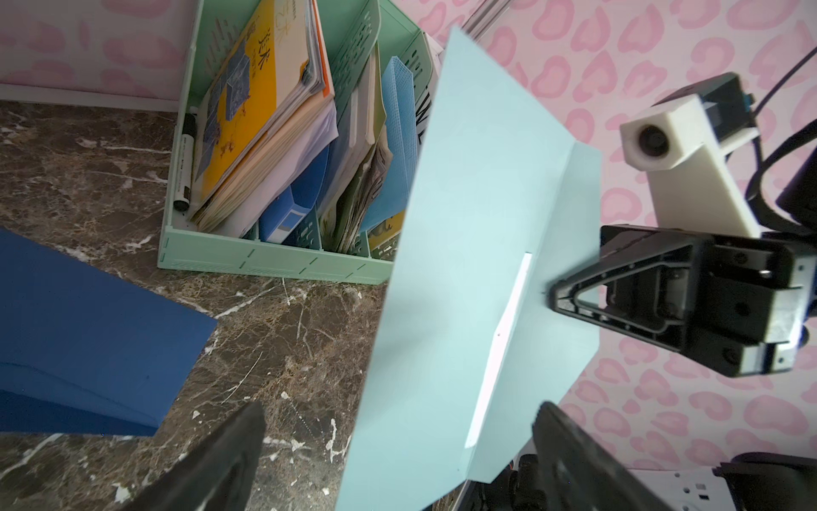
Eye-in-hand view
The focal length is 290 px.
Would you say the envelope at (x=442, y=287) is less than 10 centimeters from the gripper's fingertips? (Y/N)
Answer:
Y
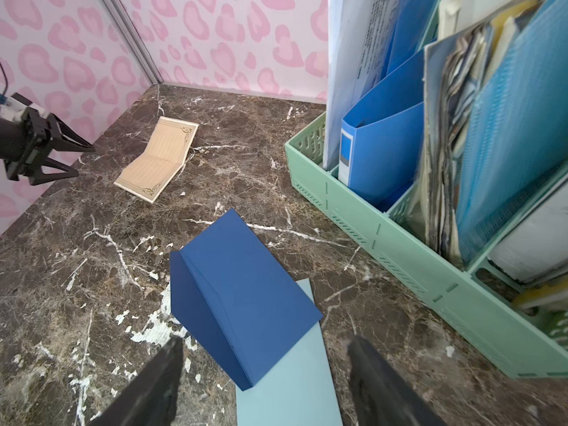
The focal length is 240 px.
Would you say the envelope at (x=244, y=295) is less than 30 centimeters from the gripper's fingertips? (Y/N)
Answer:
Y
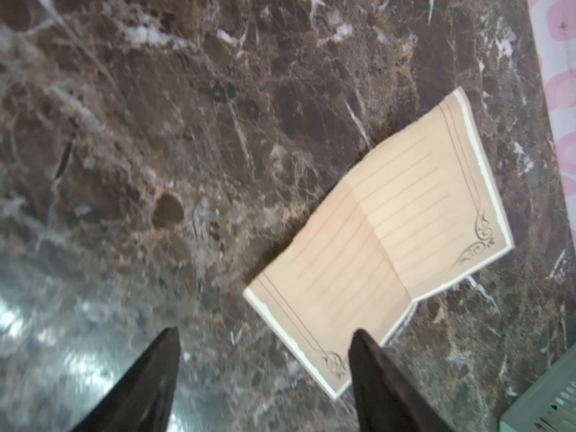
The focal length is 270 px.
Would you say the paper at (x=387, y=243) is less than 30 centimeters from the gripper's fingertips? (Y/N)
Answer:
Y
